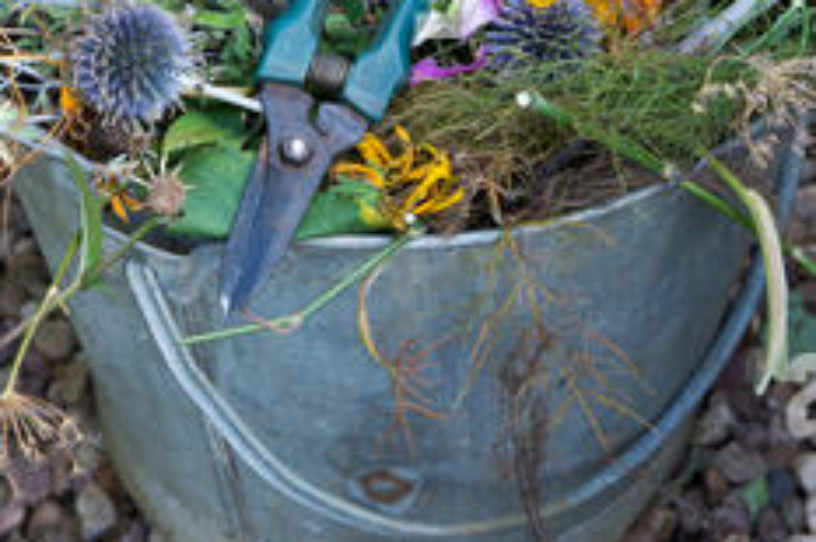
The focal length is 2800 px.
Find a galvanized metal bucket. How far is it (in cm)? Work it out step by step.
Location: (411, 396)
Endpoints: (103, 424), (733, 347)
Size in pixels = sqrt((733 - 103)**2 + (424 - 347)**2) = 635 px
Actual size ~ 24.7 cm
Depth = focal length * actual size / size in pixels = 2800 * 24.7 / 635 = 108.9 cm
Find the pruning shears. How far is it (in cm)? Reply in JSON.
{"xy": [323, 78], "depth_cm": 98.5}
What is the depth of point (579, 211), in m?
0.995
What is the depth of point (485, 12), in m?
1.011
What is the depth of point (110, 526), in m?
1.246
